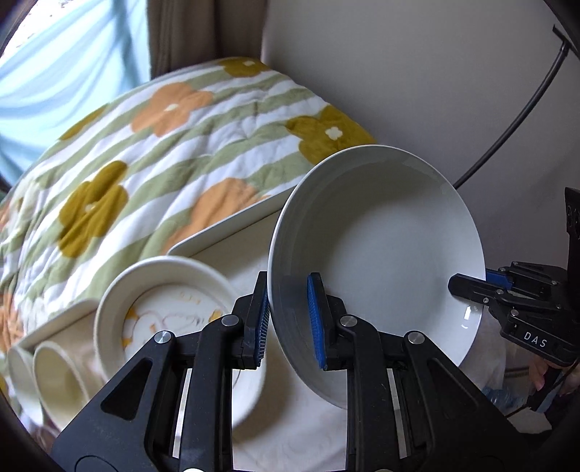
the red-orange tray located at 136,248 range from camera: No red-orange tray visible
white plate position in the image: 384,254
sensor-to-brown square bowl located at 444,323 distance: Not in frame
